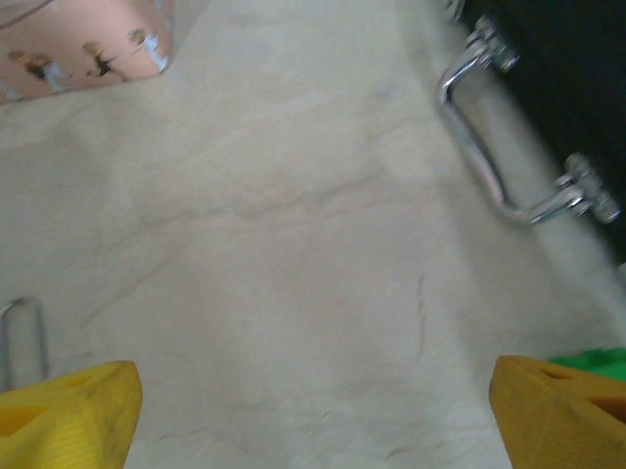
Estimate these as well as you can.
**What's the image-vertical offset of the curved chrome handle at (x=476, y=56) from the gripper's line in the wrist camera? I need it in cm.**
up by 6.9

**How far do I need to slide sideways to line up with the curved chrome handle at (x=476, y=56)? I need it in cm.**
right by 9.2

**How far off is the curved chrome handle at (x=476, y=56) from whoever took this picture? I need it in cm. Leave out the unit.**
21.4

